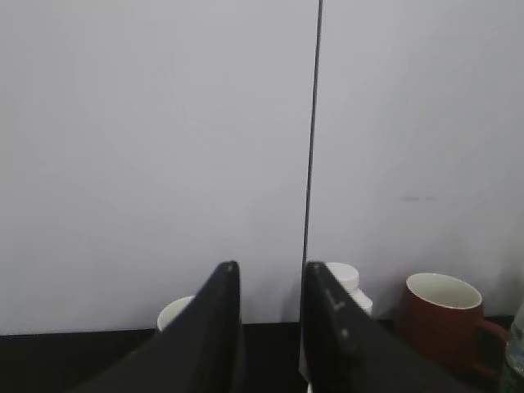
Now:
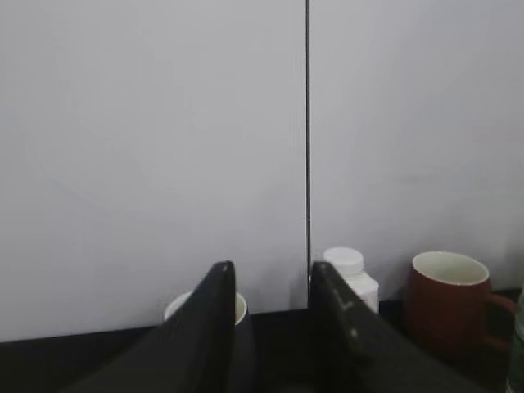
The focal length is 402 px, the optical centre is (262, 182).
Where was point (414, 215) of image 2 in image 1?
[411, 236]
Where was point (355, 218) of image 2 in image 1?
[353, 234]
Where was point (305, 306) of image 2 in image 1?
[297, 319]
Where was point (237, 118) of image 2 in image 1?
[243, 128]
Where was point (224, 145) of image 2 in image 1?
[228, 153]
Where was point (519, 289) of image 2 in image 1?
[512, 316]
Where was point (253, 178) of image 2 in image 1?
[254, 188]
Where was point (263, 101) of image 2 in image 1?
[269, 113]
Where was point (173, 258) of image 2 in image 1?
[169, 262]
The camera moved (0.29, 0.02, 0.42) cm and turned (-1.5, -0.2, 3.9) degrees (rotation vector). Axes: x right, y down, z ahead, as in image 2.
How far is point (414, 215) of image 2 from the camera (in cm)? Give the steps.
Same point in image 1: (411, 236)
Lens distortion: small
Corrected for the turn = (411, 236) rotated by (1.5, 0.2, -3.9) degrees = (415, 215)
Disparity in x = 415 - 414 = 1 px, too small to triangulate
Estimated depth ≈ 52.2 cm
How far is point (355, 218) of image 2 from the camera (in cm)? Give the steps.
Same point in image 1: (353, 234)
Lens distortion: small
Corrected for the turn = (353, 234) rotated by (1.5, 0.2, -3.9) degrees = (357, 217)
Disparity in x = 357 - 355 = 2 px, too small to triangulate
Estimated depth ≈ 51.0 cm
